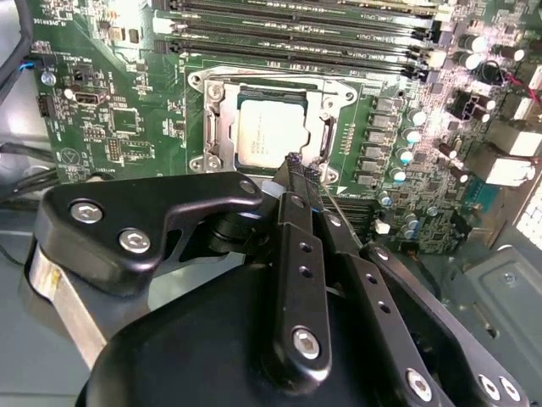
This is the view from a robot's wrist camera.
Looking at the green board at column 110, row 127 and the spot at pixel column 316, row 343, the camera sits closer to the spot at pixel column 316, row 343.
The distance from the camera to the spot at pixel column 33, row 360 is 0.167 m.
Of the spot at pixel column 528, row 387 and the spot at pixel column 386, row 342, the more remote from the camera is the spot at pixel column 528, row 387.
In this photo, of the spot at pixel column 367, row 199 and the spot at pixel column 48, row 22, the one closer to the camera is the spot at pixel column 48, row 22.
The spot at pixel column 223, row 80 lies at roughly 0.197 m from the camera.
